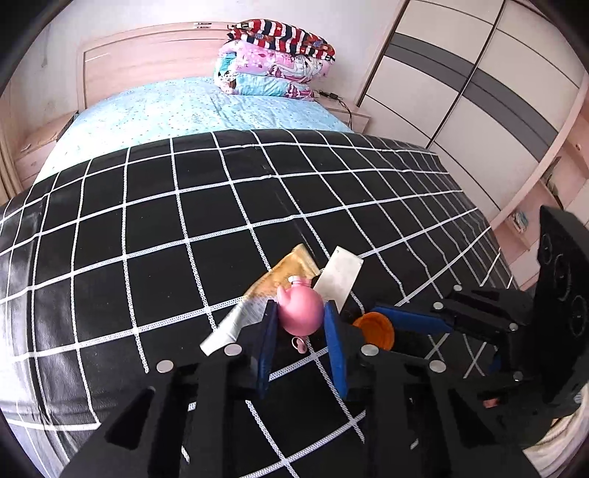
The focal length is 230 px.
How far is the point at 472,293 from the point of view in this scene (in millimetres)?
130

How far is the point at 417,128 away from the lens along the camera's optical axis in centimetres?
148.0

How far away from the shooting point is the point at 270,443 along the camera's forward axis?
3.54 inches

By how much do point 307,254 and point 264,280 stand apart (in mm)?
38

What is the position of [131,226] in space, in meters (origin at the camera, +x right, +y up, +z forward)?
(-0.126, 0.019, 0.133)

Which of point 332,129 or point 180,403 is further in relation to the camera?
point 332,129

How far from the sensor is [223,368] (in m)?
0.068

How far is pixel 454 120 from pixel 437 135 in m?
0.210

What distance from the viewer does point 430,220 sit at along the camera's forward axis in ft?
0.851

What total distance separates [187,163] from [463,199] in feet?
1.550

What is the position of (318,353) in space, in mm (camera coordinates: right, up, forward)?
(11, -63, 130)

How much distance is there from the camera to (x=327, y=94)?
162.3 centimetres

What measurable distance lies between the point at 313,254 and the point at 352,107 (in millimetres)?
2026

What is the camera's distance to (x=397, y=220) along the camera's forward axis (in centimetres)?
23.0

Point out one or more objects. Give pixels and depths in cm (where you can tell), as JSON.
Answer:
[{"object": "wardrobe", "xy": [478, 92]}, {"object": "black checked cloth", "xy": [165, 228], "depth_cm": 14.3}, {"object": "silver wrapper", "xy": [235, 324]}, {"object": "nightstand", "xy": [342, 113], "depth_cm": 149.5}, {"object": "pink pig toy", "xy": [300, 313], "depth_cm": 11.5}, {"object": "blue sheet", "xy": [183, 107], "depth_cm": 79.9}]

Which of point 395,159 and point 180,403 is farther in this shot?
point 395,159

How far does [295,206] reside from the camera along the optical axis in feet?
0.637
